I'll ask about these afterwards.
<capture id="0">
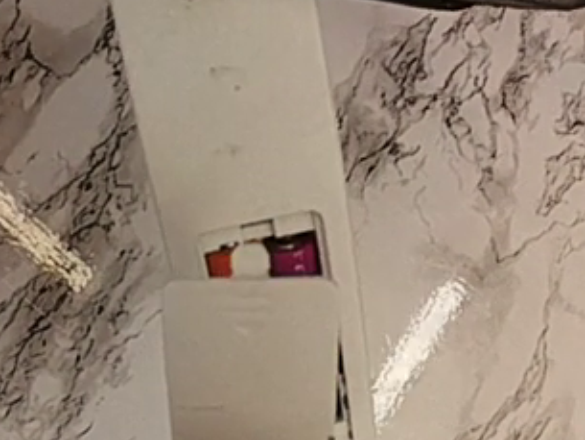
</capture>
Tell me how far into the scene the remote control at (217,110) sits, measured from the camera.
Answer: I'd estimate 10.9 cm.
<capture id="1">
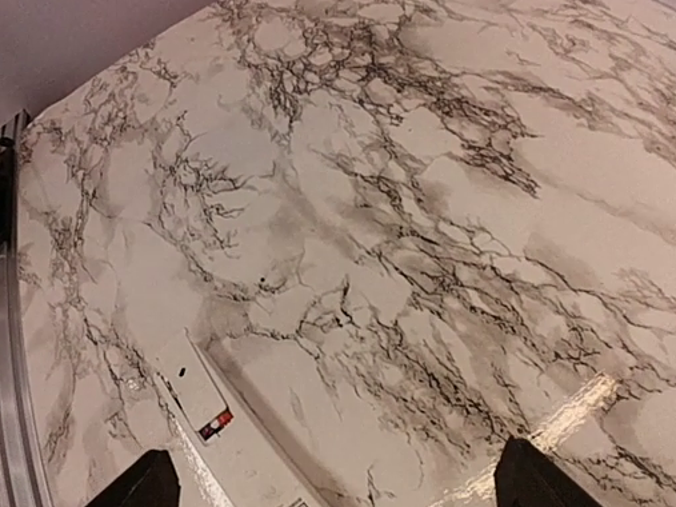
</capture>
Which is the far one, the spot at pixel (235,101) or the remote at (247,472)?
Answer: The spot at pixel (235,101) is deeper.
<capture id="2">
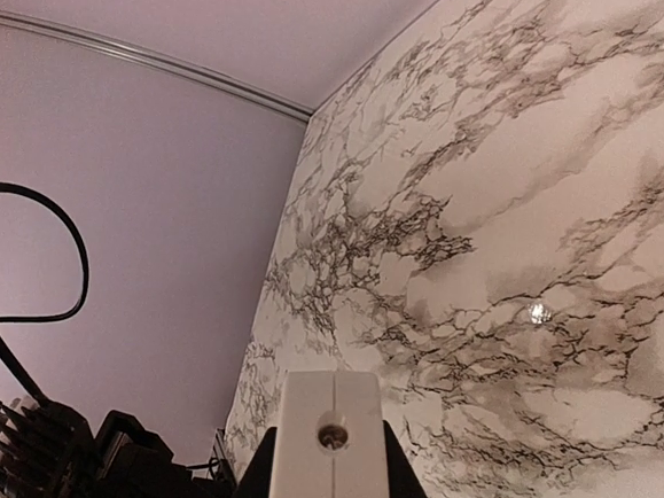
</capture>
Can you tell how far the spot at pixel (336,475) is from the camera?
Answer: It's 5.7 cm away.
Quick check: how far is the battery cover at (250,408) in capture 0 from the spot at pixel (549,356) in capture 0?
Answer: About 22.1 cm apart.
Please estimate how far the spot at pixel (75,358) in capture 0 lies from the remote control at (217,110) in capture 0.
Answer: About 14.4 cm, straight-line.
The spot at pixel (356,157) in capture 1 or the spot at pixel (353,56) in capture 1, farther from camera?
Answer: The spot at pixel (353,56) in capture 1, I'd say.
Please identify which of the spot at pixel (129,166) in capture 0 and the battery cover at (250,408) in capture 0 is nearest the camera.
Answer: The nearer one is the battery cover at (250,408) in capture 0.
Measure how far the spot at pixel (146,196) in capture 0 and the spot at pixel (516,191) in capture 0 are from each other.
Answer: Around 16.0 cm.
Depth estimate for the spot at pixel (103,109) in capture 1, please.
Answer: I'd say 49.6 cm.
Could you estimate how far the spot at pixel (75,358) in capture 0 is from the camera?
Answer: Depth: 21.8 cm.
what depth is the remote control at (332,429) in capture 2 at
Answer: 6.6 cm or so.
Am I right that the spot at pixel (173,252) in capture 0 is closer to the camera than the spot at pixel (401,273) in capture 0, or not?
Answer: Yep.
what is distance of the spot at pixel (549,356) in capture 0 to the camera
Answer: The depth is 27.3 cm.
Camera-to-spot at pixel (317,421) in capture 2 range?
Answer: Estimated at 6.6 cm.
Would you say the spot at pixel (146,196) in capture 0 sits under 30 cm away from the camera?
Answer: Yep.
